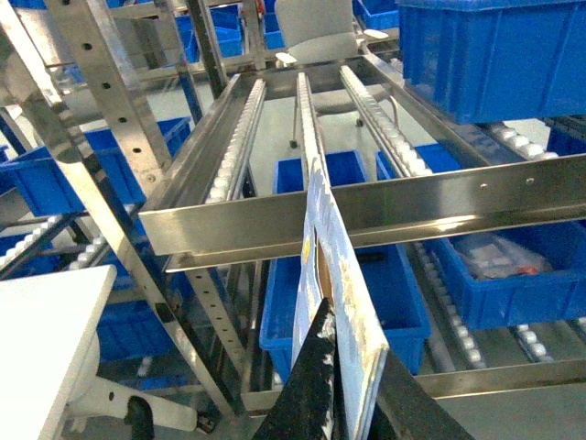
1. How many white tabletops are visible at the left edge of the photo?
There is one white tabletop.
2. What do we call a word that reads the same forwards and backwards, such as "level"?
It is called a palindrome.
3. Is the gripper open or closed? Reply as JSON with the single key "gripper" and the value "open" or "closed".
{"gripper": "closed"}
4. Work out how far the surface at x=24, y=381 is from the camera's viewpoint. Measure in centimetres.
49 cm.
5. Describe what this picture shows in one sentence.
A gripper is in front of a metal rack with roller tracks and blue plastic bins, with part of a white tabletop at the left.
